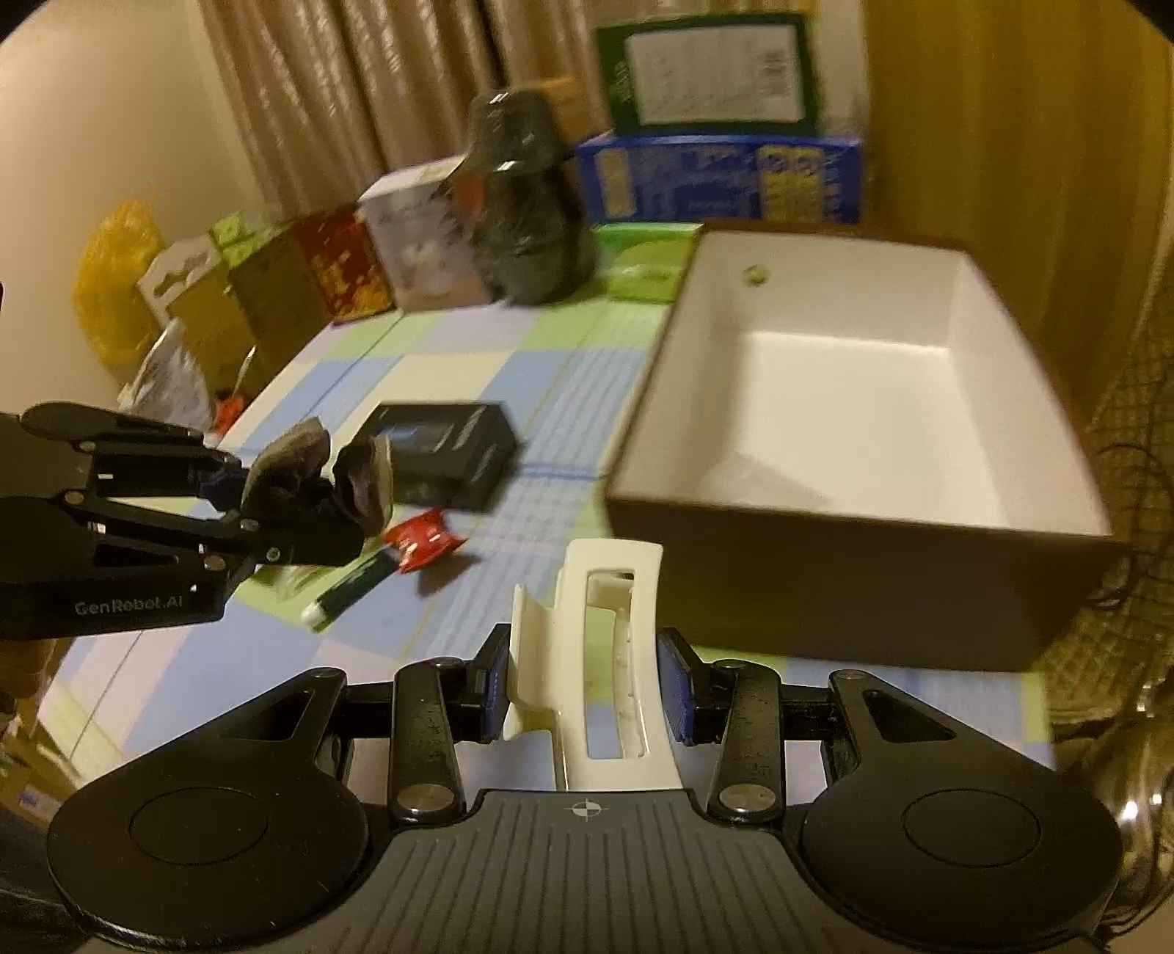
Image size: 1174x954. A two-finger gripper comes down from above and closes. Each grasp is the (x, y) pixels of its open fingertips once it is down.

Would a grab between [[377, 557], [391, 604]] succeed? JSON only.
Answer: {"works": false, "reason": "slips"}

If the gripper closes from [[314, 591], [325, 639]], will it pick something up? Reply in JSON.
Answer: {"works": true}

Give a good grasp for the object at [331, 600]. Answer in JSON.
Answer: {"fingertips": [[335, 572], [361, 608]]}

